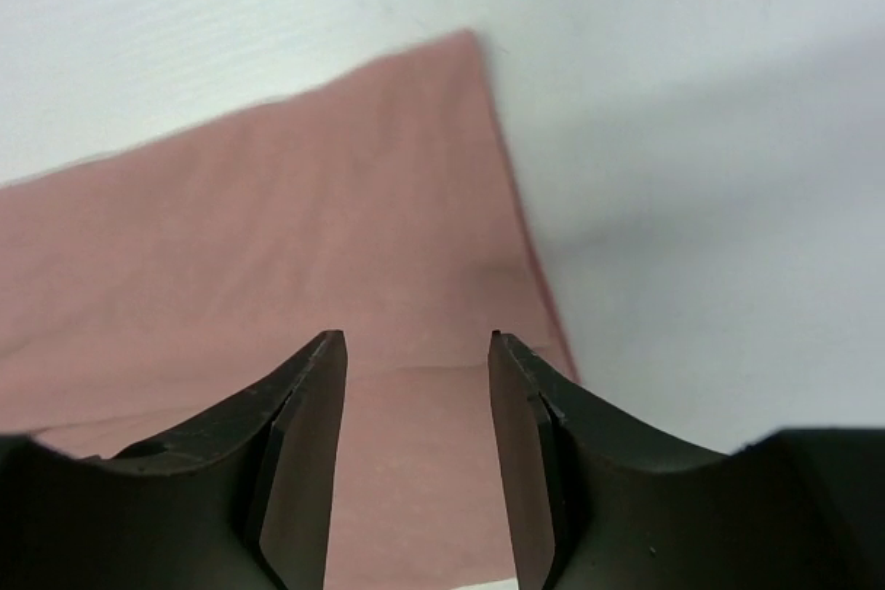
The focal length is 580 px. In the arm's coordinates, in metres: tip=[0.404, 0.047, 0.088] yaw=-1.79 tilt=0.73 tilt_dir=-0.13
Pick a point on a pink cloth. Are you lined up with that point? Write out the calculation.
Pink cloth: at (136, 284)
Spot straight below the gripper: (435, 288)
Offset right in the picture ≈ -0.129 m
Offset up in the picture ≈ 0.001 m
Picture right, in the arm's axes = (cos(yaw), sin(yaw)) = (cos(-1.79), sin(-1.79)) = (-0.217, -0.976)
Picture up, in the arm's axes = (-sin(yaw), cos(yaw)) = (0.976, -0.217)
Move = offset right × picture right + offset up × picture up = -0.129 × (-0.217, -0.976) + 0.001 × (0.976, -0.217) = (0.029, 0.126) m
Target = tip + move = (0.404, 0.047) + (0.029, 0.126) = (0.433, 0.173) m
Length of the move = √(0.029² + 0.126²) = 0.129 m
Lined up (within 0.02 m)? 0.129 ≥ 0.02, so no
